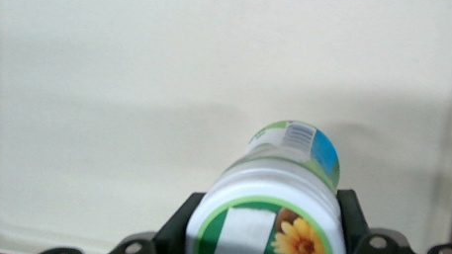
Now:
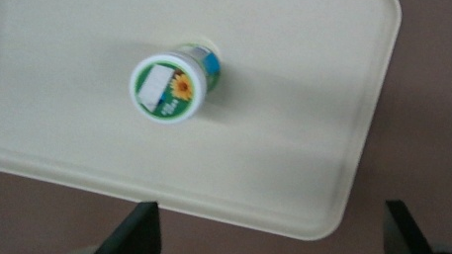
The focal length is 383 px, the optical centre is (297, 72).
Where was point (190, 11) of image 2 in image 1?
[209, 36]
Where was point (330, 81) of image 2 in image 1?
[401, 108]
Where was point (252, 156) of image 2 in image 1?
hidden
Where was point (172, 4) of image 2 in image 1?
[187, 30]
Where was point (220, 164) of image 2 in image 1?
hidden
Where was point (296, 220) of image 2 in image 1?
out of view
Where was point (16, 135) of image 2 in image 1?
[23, 208]
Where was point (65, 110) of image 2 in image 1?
[75, 173]
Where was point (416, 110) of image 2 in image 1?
out of view
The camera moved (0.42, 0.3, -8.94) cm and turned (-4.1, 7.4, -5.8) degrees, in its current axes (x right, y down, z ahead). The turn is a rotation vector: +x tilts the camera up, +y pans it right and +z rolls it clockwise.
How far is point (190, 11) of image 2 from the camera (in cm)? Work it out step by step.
Match in image 1: (209, 36)
Lens distortion: small
Corrected for the turn = (209, 36) rotated by (4.1, -7.4, 5.8) degrees = (160, -6)
Parallax in x = 160 - 190 = -30 px
Pixels from centre = 160 - 297 = -137 px
Depth = (focal length * move right - pixels from centre * move ahead) / parallax = (383 * 0.42 - (-137) * (-8.94)) / (-30) = (160.86 - 1224.78) / (-30) = -1063.92 / (-30) = 35.5 cm
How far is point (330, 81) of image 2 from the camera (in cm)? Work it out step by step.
Match in image 1: (401, 108)
Lens distortion: small
Corrected for the turn = (401, 108) rotated by (4.1, -7.4, 5.8) degrees = (346, 87)
Parallax in x = 346 - 330 = 16 px
Pixels from centre = 346 - 297 = 49 px
Depth = (focal length * move right - pixels from centre * move ahead) / parallax = (383 * 0.42 - 49 * (-8.94)) / 16 = (160.86 - (-438.06)) / 16 = 598.92 / 16 = 37.4 cm
